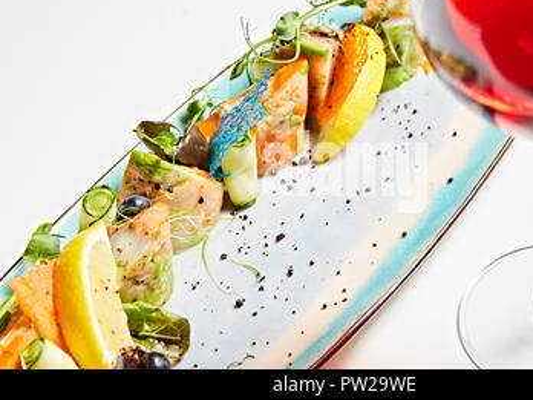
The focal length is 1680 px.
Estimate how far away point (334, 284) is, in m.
0.653
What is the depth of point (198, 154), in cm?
69.0
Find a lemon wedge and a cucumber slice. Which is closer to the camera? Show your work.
Lemon wedge: pixel (91, 301), depth ≈ 61.6 cm
Cucumber slice: pixel (242, 172), depth ≈ 68.9 cm
Compare the depths: 61.6 < 68.9
Answer: lemon wedge
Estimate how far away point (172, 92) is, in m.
0.796
